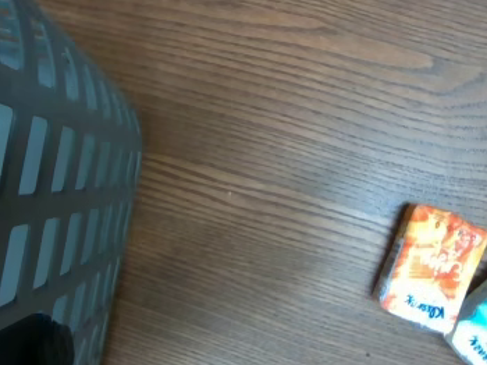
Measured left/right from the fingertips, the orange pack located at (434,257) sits 106 mm to the right.
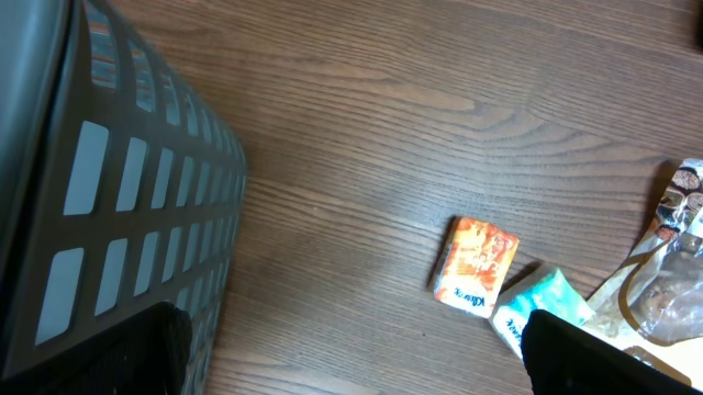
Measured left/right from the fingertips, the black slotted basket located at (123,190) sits 79 mm to the left.
